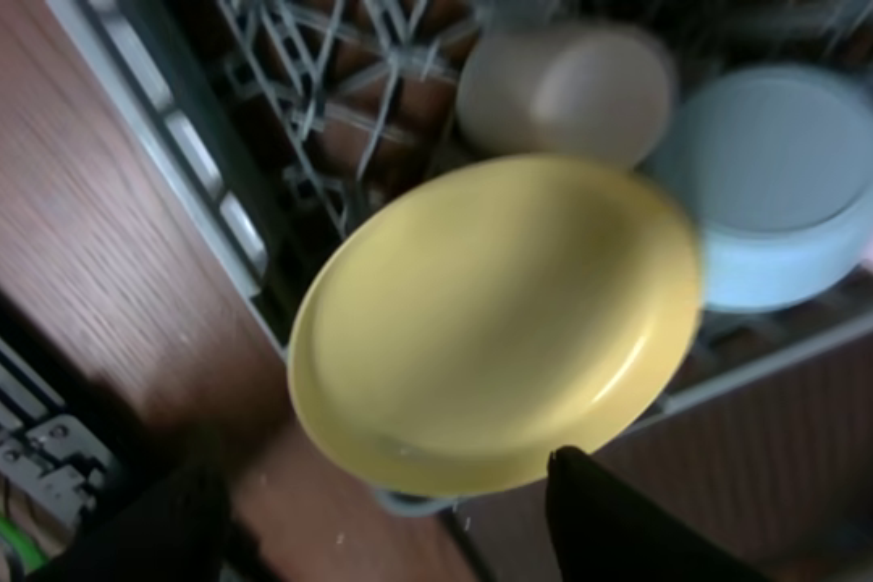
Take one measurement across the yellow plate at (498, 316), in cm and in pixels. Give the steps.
Real span ≈ 18.2 cm
Opposite edges: (305, 424), (687, 222)
Apparent span = √((687 − 305)² + (424 − 222)²) = 432 px
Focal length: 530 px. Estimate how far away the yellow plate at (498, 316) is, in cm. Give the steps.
Depth = focal length × real span / apparent span = 530 × 18.2 / 432 = 22.3 cm
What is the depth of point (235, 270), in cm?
22.0
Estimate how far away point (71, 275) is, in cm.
32.0
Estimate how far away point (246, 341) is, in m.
0.350
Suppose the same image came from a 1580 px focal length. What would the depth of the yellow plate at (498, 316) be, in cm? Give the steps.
Depth = focal length × real span / apparent span = 1580 × 18.2 / 432 = 66.6 cm
